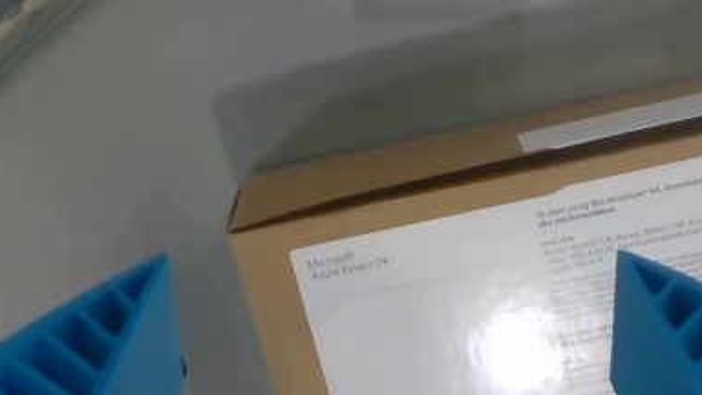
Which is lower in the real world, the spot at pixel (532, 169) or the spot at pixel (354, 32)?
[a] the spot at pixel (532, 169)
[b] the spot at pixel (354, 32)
[b]

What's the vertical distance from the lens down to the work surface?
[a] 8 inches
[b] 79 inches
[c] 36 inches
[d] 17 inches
[d]

